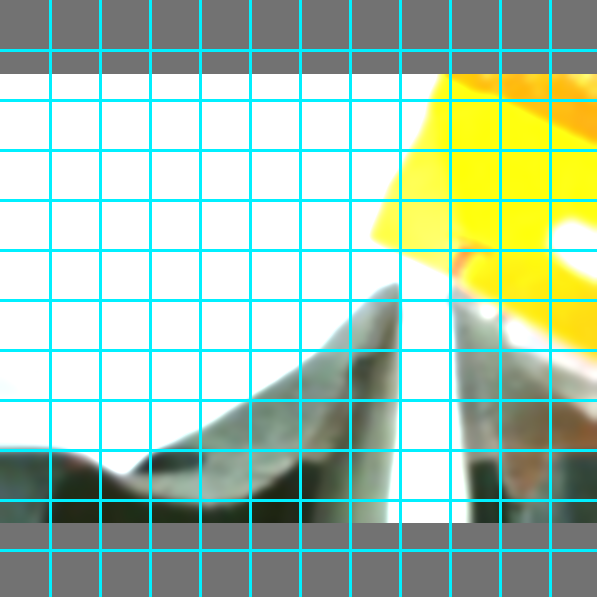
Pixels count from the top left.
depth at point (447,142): 10.2 centimetres.
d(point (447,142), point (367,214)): 6.1 centimetres.
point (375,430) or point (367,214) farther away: Point (367,214).
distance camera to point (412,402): 16.8 centimetres.
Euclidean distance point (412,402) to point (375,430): 5.5 centimetres.
